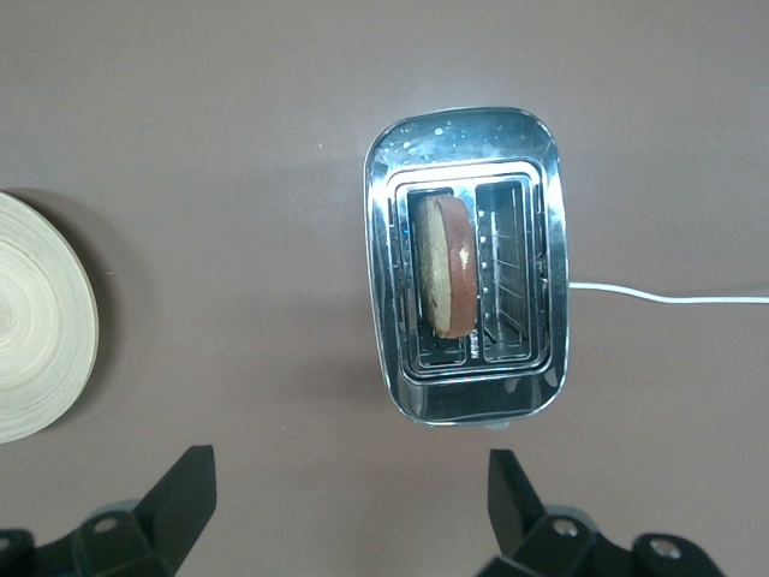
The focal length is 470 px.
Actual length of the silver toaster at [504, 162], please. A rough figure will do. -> 25 cm
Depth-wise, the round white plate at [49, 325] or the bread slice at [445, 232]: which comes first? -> the bread slice
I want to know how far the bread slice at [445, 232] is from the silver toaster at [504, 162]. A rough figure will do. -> 8 cm
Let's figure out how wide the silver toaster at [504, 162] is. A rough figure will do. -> 15 cm
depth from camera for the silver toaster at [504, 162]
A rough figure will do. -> 35 cm
